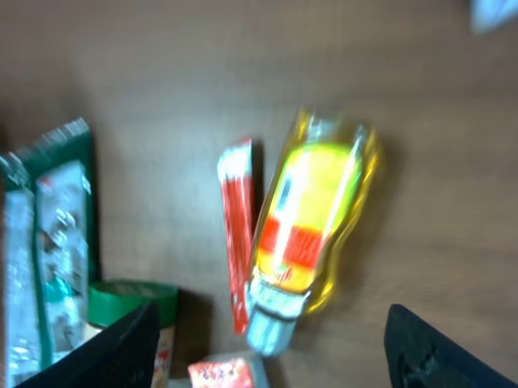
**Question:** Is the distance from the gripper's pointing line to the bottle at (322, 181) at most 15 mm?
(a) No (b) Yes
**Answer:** (a) No

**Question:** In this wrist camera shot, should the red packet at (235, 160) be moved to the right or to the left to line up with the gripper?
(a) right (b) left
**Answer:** (a) right

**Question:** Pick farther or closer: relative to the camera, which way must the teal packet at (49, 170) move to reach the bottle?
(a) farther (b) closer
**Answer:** (b) closer

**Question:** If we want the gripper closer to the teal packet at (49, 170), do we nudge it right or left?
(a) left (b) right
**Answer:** (a) left

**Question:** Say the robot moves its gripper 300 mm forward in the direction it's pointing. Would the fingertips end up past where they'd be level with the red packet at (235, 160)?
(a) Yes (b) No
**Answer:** (a) Yes

